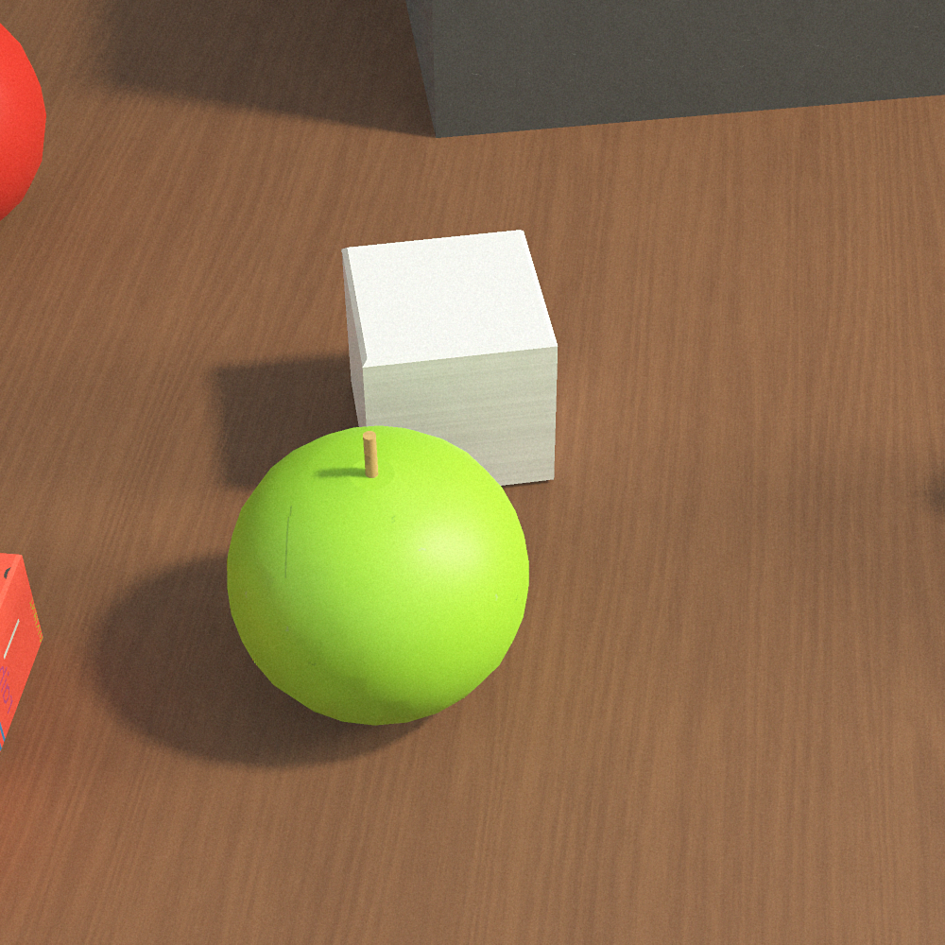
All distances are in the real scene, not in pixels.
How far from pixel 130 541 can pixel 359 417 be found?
0.203ft

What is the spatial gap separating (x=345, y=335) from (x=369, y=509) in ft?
0.437

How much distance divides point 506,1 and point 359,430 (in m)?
0.191

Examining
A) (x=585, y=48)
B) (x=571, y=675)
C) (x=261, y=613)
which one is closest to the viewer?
(x=261, y=613)

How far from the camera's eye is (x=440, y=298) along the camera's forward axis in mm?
420

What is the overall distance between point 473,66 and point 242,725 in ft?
0.744

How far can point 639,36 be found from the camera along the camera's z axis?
0.531 meters

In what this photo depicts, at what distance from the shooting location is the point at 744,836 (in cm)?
36.6

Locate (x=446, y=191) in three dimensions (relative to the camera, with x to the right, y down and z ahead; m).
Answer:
(-0.007, -0.080, 0.525)

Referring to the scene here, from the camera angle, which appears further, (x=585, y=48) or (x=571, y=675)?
(x=585, y=48)

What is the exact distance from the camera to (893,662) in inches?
15.66

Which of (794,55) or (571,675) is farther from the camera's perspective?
(794,55)

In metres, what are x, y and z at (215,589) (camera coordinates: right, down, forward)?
(-0.058, 0.026, 0.415)

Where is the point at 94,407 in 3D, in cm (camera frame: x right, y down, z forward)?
(-9.4, -1.6, 46.0)

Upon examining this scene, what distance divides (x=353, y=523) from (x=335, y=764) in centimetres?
5.7

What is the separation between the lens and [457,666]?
0.360 m

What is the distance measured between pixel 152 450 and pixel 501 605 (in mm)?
124

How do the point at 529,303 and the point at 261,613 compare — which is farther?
the point at 529,303

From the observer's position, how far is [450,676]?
0.360 metres

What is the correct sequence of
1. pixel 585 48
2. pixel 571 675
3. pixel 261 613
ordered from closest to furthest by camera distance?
pixel 261 613 < pixel 571 675 < pixel 585 48

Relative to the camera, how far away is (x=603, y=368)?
469 millimetres

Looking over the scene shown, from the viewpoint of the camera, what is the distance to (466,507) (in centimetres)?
36.0

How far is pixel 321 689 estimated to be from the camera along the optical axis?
360 mm
